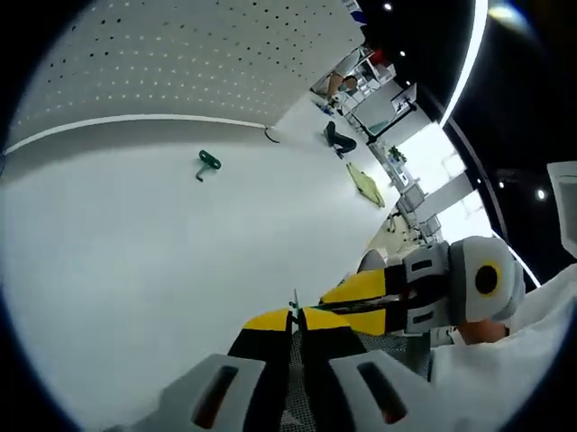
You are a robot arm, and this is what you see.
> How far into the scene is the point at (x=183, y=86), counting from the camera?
22.5 cm or so.
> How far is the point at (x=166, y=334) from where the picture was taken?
Depth: 13.8 cm.
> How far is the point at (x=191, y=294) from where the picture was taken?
18.1 cm, roughly.
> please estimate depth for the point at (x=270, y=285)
Its depth is about 25.9 cm.
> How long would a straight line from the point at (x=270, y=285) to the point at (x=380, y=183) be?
~108.8 cm
